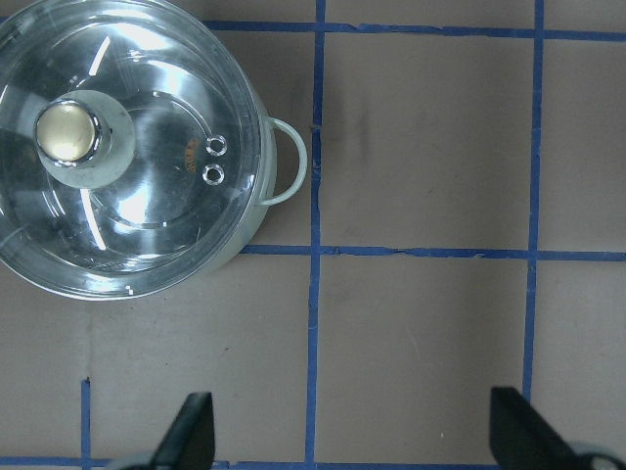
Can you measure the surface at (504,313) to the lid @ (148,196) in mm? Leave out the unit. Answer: 384
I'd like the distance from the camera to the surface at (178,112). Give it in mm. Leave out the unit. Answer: 410
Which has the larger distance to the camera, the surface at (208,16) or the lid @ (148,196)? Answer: surface at (208,16)
